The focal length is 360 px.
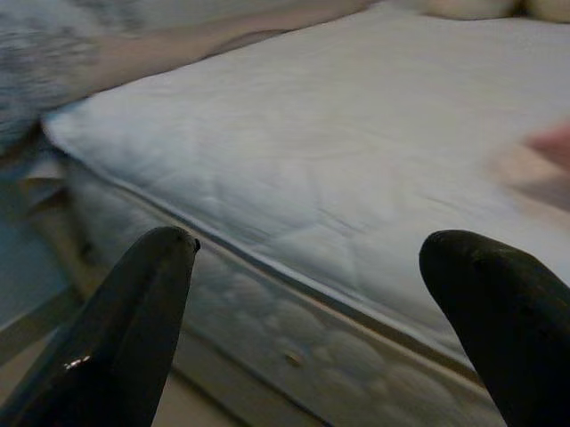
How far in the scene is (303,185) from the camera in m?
0.40

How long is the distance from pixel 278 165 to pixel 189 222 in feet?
0.44

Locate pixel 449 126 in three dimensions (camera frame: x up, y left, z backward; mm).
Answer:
(114, -224, -492)

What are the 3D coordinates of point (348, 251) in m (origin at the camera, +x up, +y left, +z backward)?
(-0.039, -0.062, -0.350)

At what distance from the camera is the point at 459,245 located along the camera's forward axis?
85 mm

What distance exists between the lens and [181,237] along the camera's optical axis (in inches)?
3.69

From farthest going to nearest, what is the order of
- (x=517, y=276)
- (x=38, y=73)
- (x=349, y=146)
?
(x=38, y=73) > (x=349, y=146) > (x=517, y=276)

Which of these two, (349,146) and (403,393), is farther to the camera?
(349,146)

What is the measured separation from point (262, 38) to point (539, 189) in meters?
0.72

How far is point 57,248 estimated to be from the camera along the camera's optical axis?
0.79 meters

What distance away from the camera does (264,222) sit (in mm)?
398

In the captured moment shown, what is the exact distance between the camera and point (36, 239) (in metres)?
0.82

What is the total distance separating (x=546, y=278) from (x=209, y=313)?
490 millimetres

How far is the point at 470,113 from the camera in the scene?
0.52 metres

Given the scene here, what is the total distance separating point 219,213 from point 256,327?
15.2 cm

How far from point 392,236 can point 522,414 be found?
0.28 m

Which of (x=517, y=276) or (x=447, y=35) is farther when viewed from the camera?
(x=447, y=35)

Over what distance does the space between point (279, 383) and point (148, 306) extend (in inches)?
18.68

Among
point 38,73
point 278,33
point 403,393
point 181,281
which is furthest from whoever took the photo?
point 278,33

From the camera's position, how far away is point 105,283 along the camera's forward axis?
0.232 ft

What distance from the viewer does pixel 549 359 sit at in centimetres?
6.1

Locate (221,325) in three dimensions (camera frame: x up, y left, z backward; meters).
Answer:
(-0.160, 0.088, -0.509)

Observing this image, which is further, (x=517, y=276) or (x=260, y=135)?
(x=260, y=135)
